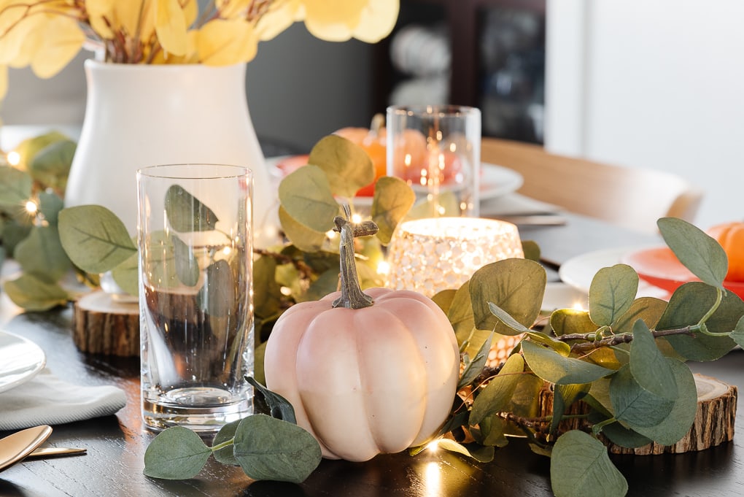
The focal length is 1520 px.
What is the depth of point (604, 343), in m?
0.829
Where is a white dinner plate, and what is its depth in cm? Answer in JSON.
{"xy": [596, 263], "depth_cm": 120.6}
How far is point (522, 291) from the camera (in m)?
0.862
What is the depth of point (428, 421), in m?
0.844
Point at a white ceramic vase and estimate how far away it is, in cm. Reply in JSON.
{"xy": [164, 135], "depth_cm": 114.1}
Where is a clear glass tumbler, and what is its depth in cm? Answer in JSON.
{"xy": [195, 295], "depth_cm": 87.0}
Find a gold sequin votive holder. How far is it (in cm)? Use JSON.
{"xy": [446, 252], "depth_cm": 95.9}
